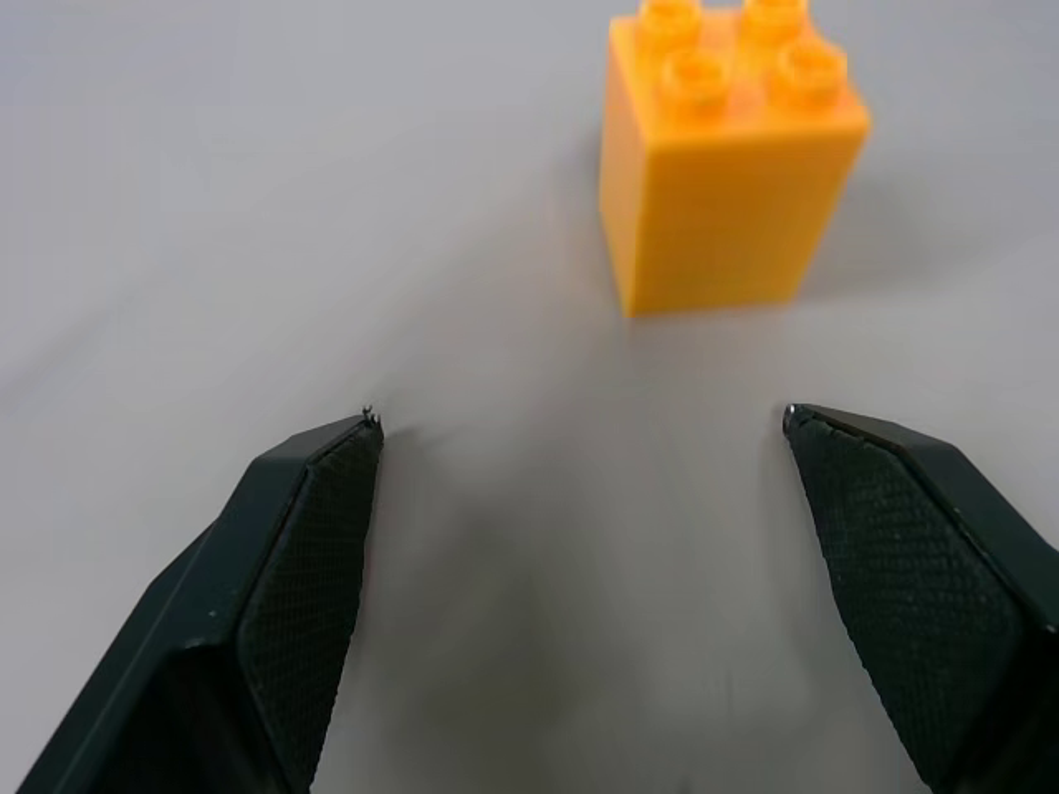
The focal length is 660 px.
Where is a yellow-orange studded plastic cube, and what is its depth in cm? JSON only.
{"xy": [737, 123], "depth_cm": 8.6}
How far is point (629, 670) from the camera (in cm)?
8.5
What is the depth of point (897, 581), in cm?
7.1
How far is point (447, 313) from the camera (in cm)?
11.6
